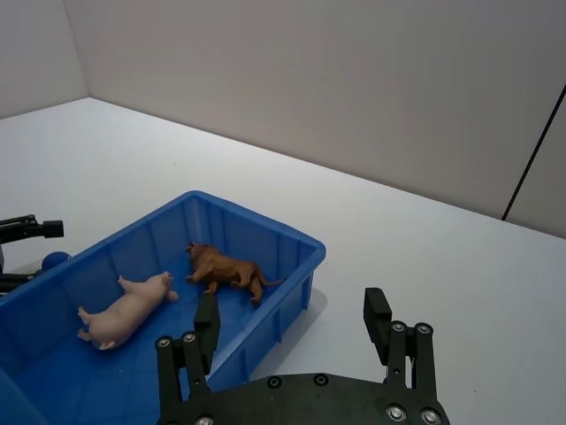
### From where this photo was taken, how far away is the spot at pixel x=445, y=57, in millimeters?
approximately 445 mm

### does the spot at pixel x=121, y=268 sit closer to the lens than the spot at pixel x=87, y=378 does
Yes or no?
no

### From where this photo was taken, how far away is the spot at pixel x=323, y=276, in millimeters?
approximately 397 mm

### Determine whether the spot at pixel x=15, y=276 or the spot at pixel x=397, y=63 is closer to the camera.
the spot at pixel x=15, y=276

